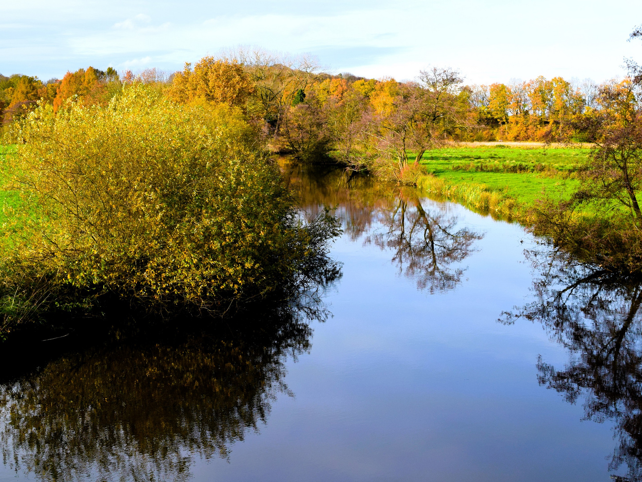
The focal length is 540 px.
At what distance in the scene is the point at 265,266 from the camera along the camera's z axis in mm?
14730

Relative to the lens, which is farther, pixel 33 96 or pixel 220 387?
pixel 33 96

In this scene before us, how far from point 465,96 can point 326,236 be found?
113 feet

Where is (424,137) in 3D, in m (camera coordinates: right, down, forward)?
(7.53, -7.53, 39.54)

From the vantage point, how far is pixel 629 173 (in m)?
16.8

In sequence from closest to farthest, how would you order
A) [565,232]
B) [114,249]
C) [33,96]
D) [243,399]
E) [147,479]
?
[147,479]
[243,399]
[114,249]
[565,232]
[33,96]

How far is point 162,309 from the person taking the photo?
1361cm

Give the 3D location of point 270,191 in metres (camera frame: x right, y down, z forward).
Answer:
(-1.40, -1.39, 15.30)

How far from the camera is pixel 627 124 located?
54.1ft

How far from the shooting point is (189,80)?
147 ft

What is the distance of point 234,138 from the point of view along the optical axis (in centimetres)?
2873

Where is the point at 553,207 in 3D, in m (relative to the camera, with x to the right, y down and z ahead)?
(8.11, -1.16, 18.83)

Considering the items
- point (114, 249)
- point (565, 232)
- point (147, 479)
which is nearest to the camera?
point (147, 479)

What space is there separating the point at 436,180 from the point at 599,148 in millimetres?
21398

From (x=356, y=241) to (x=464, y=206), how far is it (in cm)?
1052

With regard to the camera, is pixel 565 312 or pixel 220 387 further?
pixel 565 312

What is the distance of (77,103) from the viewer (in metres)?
14.4

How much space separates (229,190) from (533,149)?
54.7 metres

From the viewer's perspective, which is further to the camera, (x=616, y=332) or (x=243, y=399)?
(x=616, y=332)

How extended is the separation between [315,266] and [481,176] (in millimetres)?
24439

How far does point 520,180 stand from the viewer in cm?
3638

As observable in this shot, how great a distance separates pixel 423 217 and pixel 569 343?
16848mm

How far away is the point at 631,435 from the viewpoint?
8771 mm
